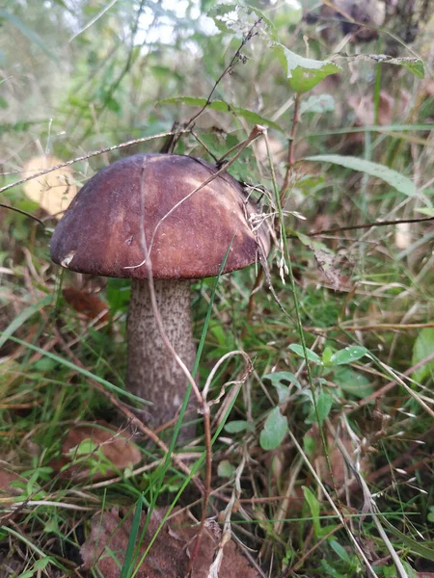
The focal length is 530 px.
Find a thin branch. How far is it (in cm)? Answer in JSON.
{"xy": [226, 71], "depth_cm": 22.7}
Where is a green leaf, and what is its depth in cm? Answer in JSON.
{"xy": [222, 109], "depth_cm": 25.7}
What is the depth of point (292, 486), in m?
0.256
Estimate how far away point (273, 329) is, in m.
0.307
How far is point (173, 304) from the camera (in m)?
0.270
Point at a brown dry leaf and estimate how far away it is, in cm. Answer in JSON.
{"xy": [161, 548], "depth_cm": 21.9}
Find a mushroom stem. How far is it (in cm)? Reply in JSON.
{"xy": [153, 351], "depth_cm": 27.7}
